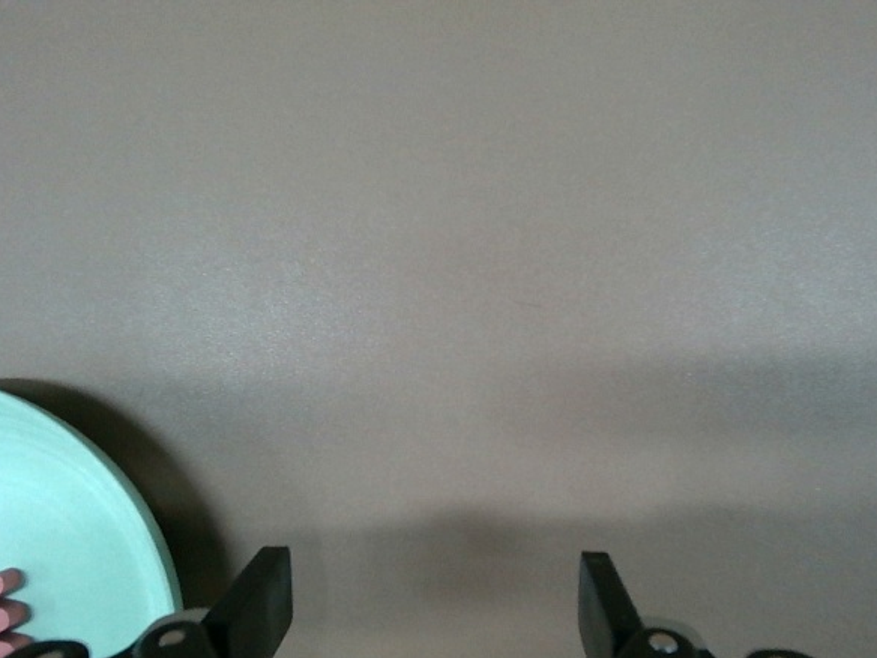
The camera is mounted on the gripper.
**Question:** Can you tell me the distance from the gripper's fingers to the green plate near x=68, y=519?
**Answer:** About 166 millimeters.

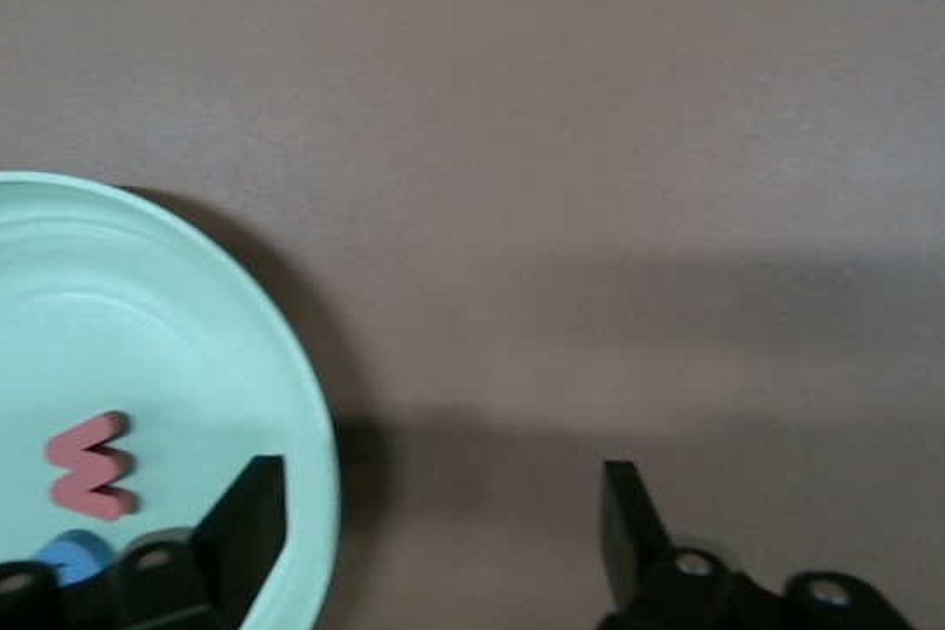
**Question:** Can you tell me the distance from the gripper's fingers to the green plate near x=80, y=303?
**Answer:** About 150 millimeters.

